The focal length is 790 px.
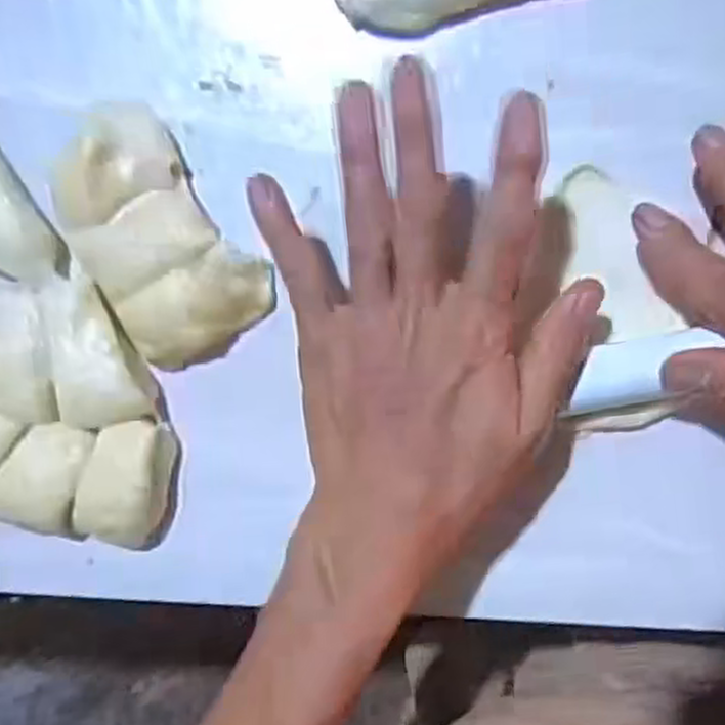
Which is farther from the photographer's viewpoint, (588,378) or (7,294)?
(7,294)

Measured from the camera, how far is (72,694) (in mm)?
1020

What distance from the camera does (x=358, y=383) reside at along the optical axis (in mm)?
291

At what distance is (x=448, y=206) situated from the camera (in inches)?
11.15

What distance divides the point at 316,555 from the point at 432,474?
0.164 feet

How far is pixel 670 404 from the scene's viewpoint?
300 mm

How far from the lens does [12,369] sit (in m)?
0.350

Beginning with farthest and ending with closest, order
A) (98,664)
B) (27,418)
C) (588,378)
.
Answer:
(98,664)
(27,418)
(588,378)

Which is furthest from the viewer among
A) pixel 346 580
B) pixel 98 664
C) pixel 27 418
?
pixel 98 664

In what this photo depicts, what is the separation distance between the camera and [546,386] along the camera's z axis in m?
0.286

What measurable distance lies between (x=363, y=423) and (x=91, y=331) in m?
0.126

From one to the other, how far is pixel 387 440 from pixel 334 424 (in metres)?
0.021

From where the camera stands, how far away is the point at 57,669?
1047mm

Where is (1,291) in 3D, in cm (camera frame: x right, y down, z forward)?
(-14.3, -2.6, 35.6)

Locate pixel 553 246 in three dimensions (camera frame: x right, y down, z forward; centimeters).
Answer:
(8.0, -4.7, 32.4)

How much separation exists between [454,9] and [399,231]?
10.1 centimetres

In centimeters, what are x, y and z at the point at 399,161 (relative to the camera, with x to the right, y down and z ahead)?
(1.5, -6.8, 28.1)

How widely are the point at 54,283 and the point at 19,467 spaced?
77 mm

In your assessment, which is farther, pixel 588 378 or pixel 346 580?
pixel 588 378

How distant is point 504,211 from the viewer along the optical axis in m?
0.279

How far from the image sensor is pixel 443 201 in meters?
0.283

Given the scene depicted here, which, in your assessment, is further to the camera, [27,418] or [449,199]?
[27,418]
